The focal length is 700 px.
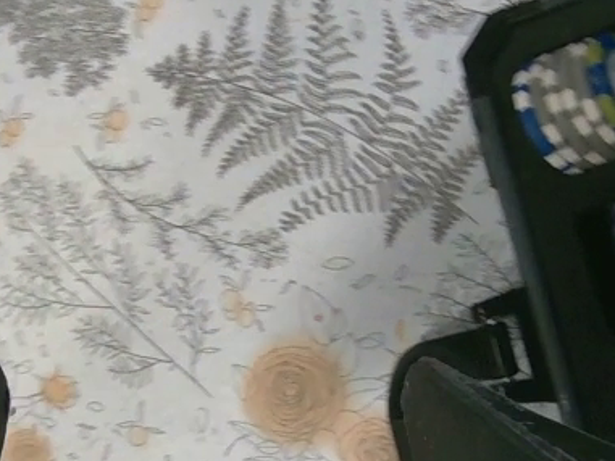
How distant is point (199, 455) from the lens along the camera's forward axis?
299mm

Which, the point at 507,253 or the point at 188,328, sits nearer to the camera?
the point at 507,253

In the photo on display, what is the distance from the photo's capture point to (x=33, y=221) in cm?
33.7

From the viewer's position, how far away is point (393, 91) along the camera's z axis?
0.979ft

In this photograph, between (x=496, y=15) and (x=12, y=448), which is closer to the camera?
(x=496, y=15)

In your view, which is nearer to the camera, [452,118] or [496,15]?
[496,15]

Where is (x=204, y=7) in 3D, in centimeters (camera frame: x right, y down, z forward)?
(-4.9, -10.2, 32.7)

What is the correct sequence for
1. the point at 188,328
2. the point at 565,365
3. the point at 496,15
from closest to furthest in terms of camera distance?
the point at 565,365 < the point at 496,15 < the point at 188,328

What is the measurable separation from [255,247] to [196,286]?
33mm

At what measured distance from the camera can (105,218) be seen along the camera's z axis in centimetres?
32.6

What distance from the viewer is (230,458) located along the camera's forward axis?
0.969 feet

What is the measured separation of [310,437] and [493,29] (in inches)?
6.60

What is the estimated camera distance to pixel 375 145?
297 millimetres

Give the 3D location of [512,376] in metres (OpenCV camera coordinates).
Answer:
(0.064, 0.047, 0.230)

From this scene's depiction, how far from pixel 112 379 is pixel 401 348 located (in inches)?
5.26

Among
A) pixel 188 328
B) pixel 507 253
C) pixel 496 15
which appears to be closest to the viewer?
pixel 496 15

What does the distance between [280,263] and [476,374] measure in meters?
0.099

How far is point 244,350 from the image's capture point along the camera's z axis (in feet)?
0.984

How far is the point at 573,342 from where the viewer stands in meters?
0.219

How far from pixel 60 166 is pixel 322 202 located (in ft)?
0.441

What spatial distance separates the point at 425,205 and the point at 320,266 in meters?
0.049

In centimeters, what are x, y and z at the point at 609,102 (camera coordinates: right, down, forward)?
(8.6, -3.6, 21.8)

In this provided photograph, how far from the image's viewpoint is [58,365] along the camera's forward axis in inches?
12.71
